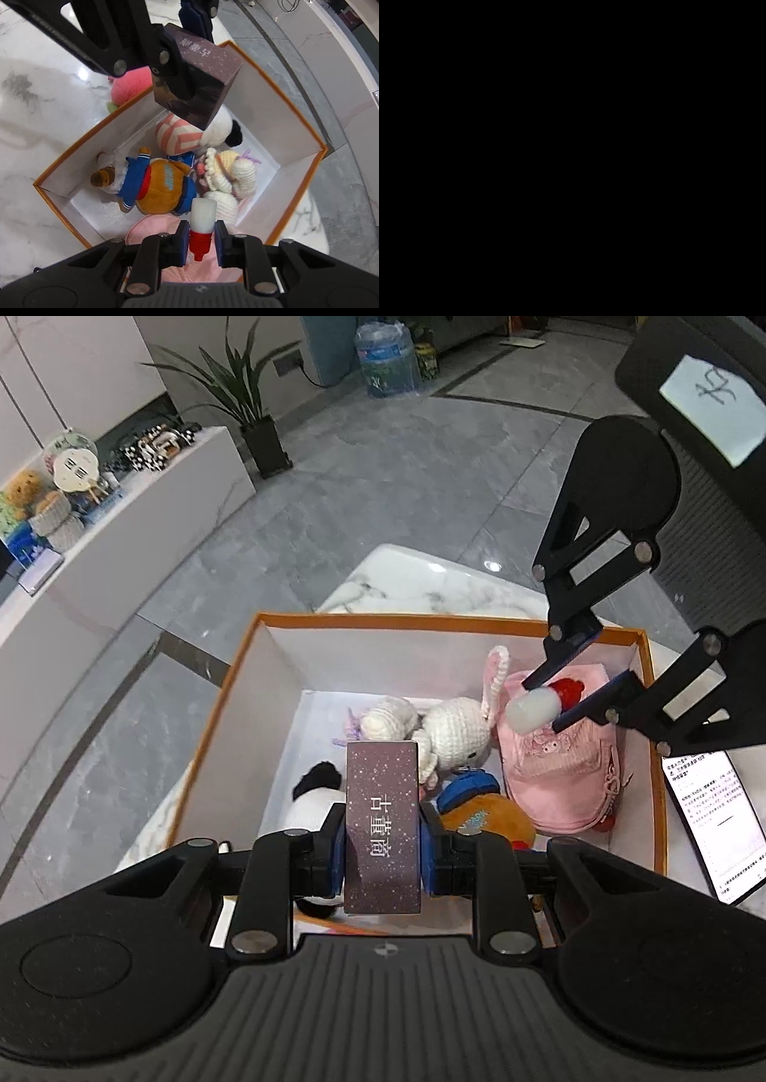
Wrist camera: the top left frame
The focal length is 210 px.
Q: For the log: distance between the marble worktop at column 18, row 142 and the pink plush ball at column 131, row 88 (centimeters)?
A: Estimated: 19.9 centimeters.
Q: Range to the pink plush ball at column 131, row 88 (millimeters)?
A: About 271 millimeters.
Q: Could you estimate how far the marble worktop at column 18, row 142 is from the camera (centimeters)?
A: Roughly 26.3 centimeters.
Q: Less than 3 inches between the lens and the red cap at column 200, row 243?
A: Nope
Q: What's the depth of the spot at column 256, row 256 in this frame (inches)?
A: It's roughly 3.0 inches from the lens.
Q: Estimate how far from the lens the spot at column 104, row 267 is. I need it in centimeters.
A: Roughly 6.6 centimeters from the viewpoint.
